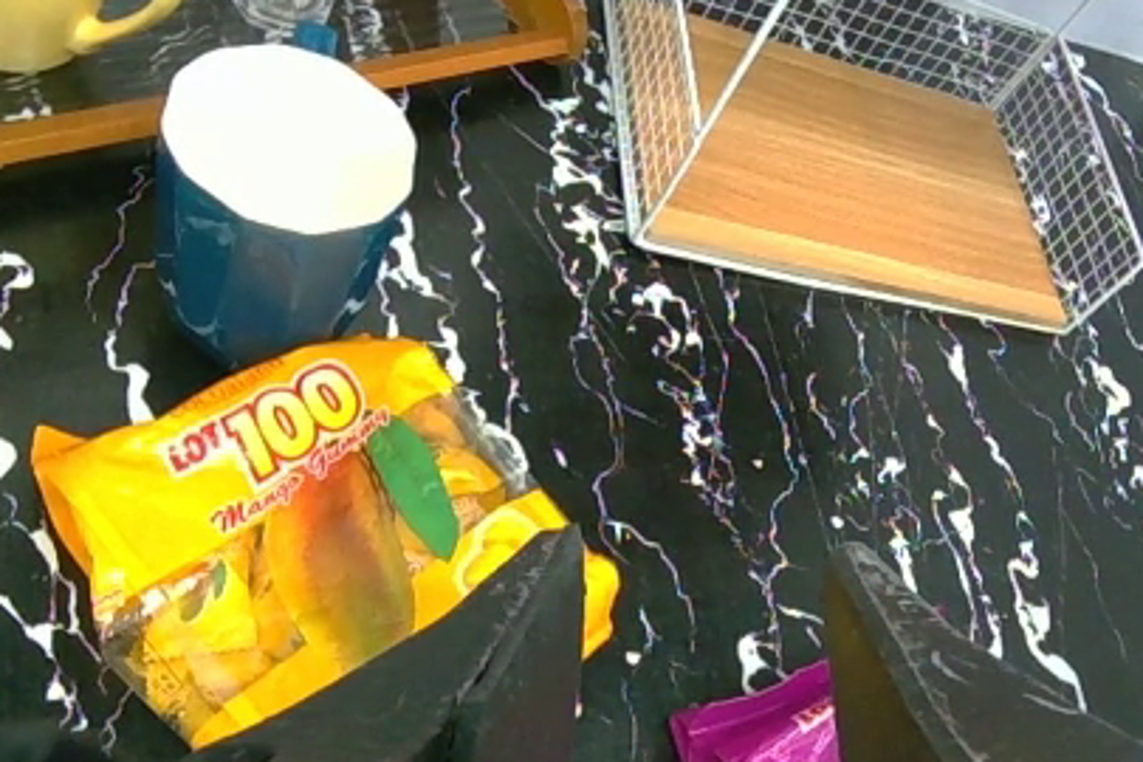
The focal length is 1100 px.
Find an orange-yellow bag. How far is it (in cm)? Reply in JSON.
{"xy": [266, 531], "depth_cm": 36.5}
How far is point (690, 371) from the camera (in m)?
0.551
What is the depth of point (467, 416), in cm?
39.7
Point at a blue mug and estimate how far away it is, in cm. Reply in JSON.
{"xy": [286, 156], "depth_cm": 36.7}
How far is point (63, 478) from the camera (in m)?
0.349
